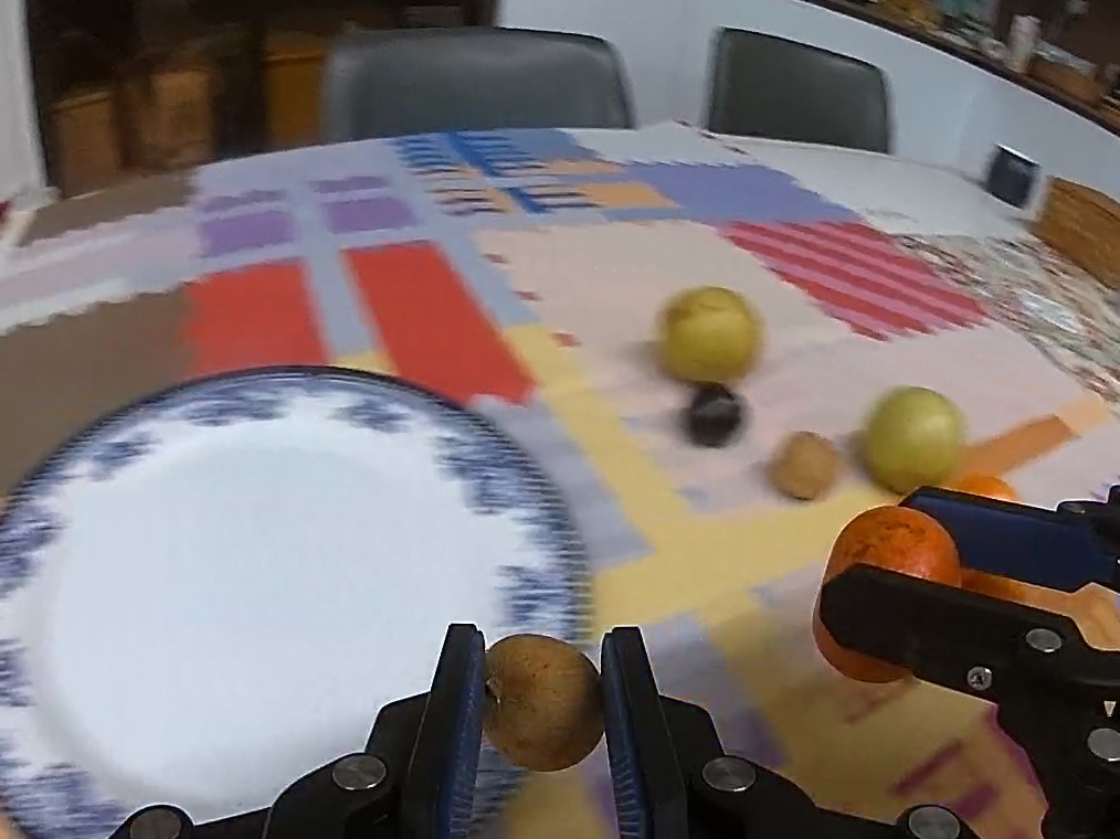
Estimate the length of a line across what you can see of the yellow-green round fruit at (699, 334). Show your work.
Real size ≈ 4.7 cm
Edges: (658, 333), (760, 337)
Size in pixels = √((760 - 658)² + (337 - 333)²) = 102 px
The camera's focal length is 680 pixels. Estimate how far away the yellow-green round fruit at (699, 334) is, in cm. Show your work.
Distance from the camera = focal length · real size / size in pixels = 680 · 4.7 / 102 = 31.3 cm
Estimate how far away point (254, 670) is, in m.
0.184
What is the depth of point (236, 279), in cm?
36.1
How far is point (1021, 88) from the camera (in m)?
1.376
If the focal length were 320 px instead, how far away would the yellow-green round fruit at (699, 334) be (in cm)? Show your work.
Distance from the camera = focal length · real size / size in pixels = 320 · 4.7 / 102 = 14.7 cm
